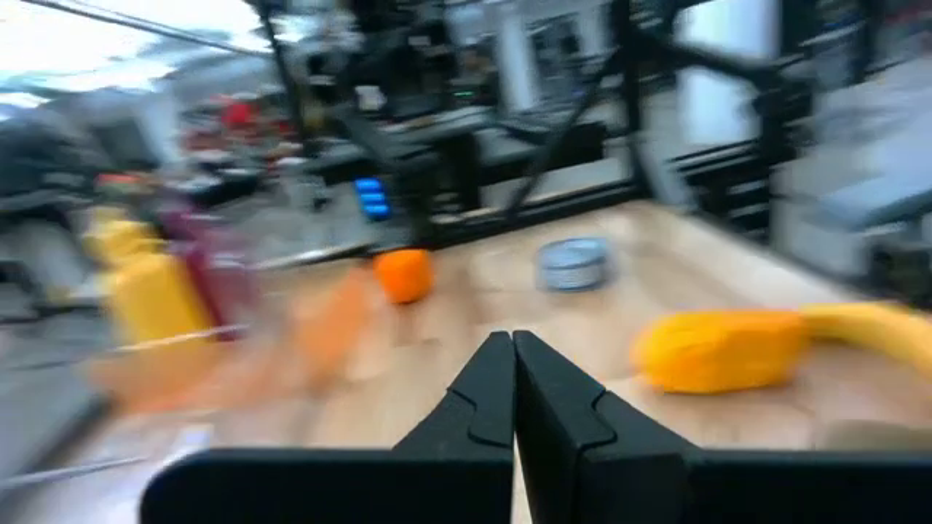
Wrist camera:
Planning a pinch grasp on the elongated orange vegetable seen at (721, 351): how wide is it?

5.4 centimetres

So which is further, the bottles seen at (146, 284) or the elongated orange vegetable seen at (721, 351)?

the bottles

